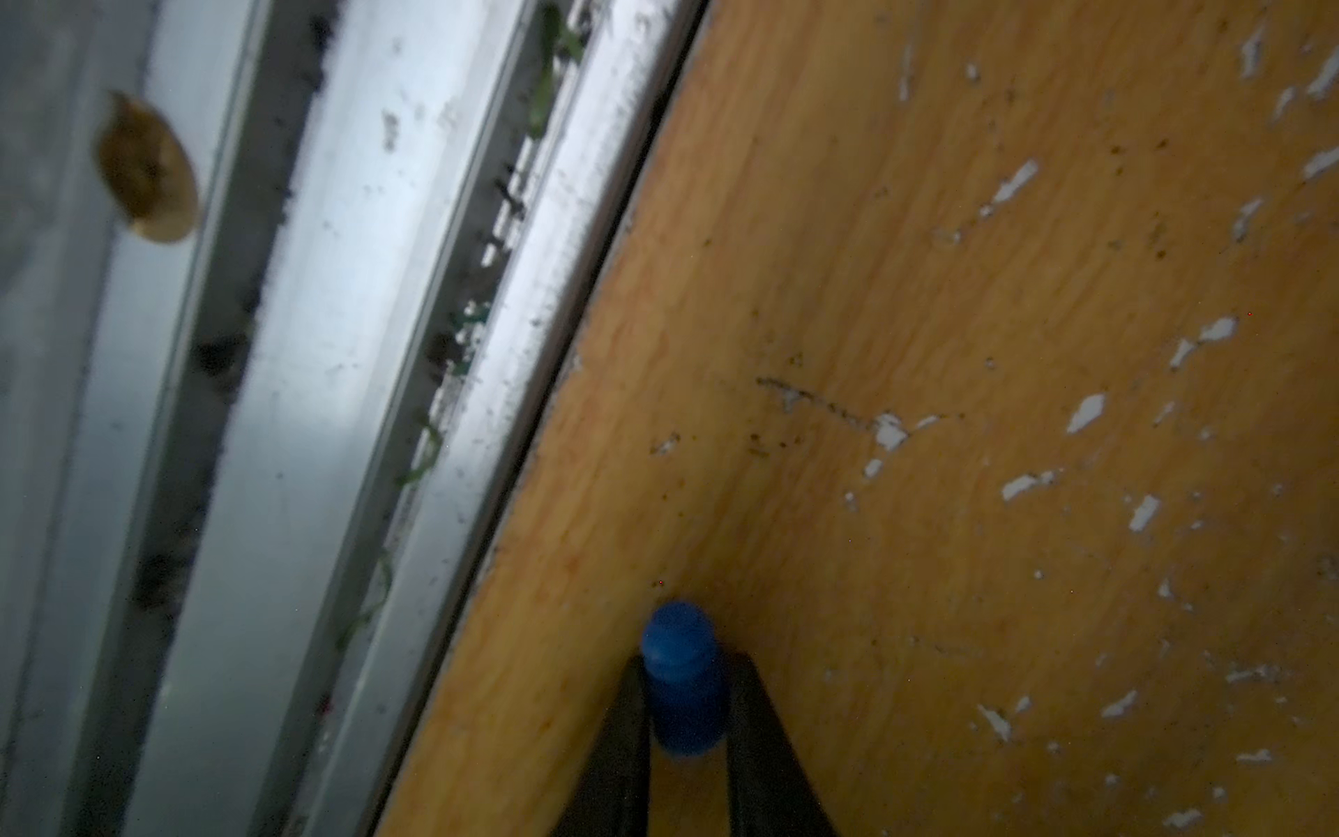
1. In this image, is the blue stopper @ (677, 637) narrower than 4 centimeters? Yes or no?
Yes
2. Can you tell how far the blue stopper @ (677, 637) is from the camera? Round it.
9 centimeters
